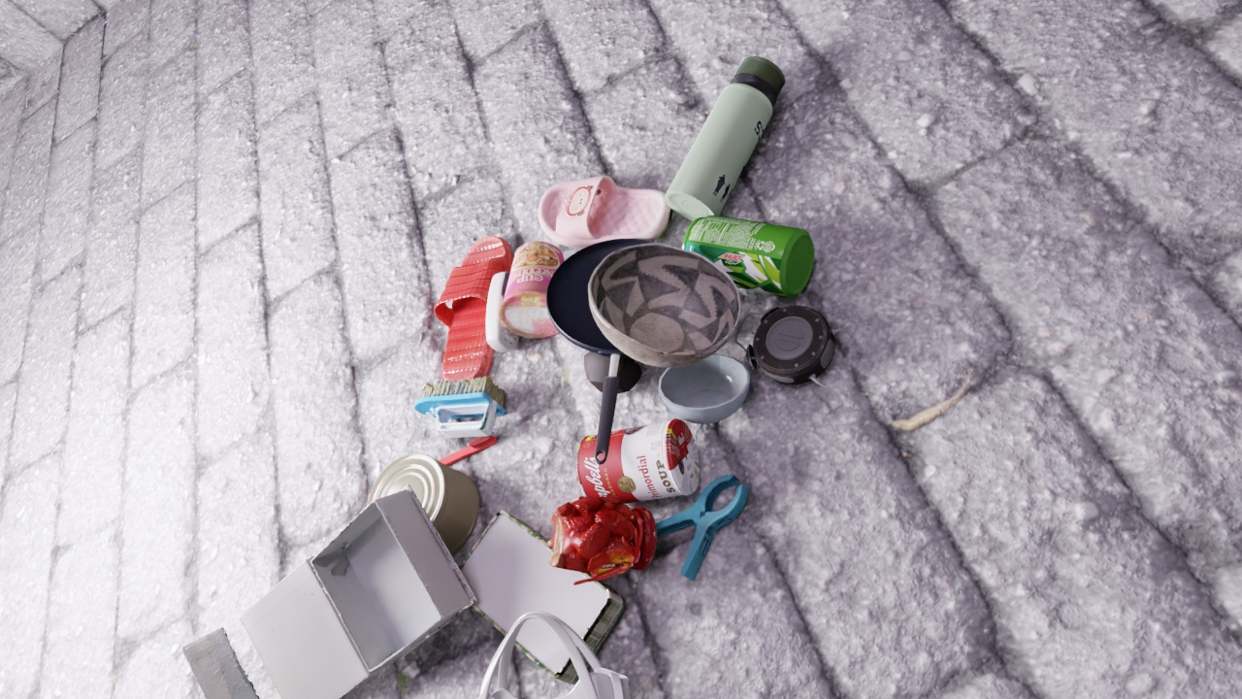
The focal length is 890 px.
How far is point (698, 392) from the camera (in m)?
1.017
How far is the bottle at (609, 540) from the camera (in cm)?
97.5
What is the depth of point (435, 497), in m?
1.115
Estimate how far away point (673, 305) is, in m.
1.000
